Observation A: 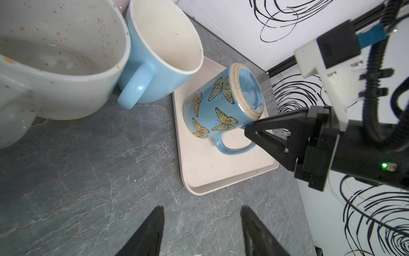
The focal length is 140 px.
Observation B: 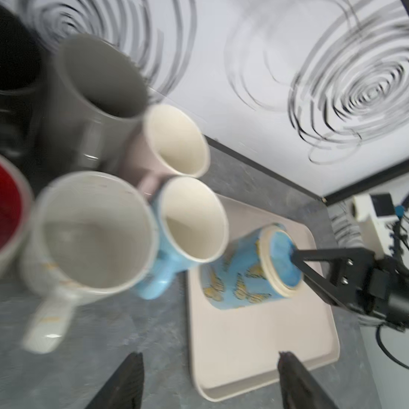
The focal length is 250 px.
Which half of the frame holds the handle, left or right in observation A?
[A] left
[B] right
A

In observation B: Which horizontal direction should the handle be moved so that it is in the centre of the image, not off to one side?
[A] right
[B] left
A

